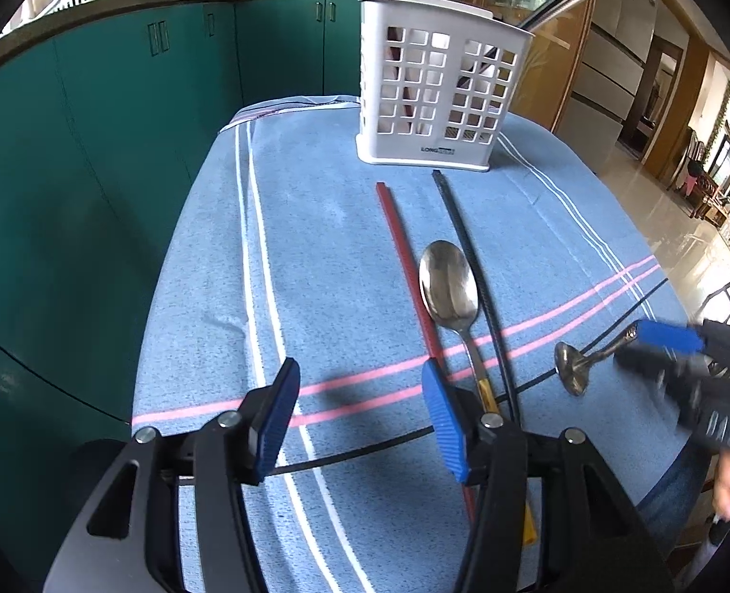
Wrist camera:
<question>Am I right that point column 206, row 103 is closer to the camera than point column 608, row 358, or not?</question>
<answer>no</answer>
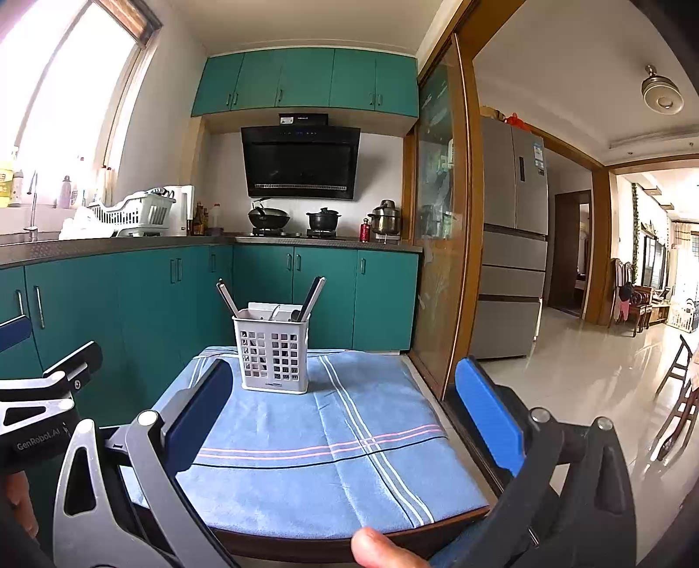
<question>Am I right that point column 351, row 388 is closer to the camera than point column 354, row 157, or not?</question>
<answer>yes</answer>
